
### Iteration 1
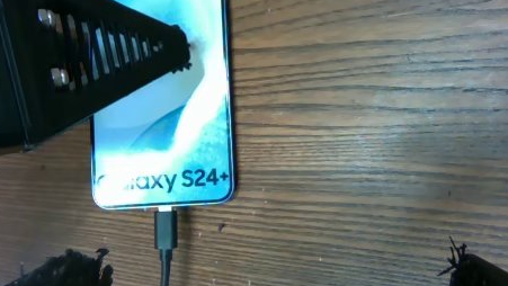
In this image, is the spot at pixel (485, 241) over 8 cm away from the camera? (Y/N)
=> Y.
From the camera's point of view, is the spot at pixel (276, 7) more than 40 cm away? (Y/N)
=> N.
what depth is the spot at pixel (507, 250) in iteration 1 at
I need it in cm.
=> 14.8 cm.

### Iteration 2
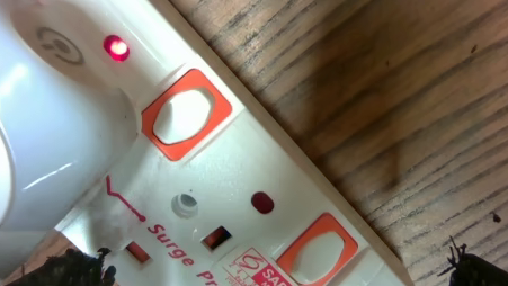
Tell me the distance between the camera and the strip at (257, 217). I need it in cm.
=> 10.2 cm.
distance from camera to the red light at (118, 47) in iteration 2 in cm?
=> 9.3 cm.
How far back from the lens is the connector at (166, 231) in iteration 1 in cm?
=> 20.9 cm.
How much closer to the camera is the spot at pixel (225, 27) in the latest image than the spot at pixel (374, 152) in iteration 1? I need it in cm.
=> 6.2 cm.
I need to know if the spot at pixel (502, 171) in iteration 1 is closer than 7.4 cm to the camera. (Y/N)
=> N.
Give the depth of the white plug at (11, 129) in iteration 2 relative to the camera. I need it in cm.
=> 6.4 cm.
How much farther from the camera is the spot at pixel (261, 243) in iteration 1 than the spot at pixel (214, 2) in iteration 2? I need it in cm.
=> 8.8 cm.
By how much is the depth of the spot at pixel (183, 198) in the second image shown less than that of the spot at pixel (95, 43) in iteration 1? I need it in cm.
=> 5.4 cm.
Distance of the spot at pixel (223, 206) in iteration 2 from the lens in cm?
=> 10.2 cm.
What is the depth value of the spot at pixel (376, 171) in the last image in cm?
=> 11.9 cm.
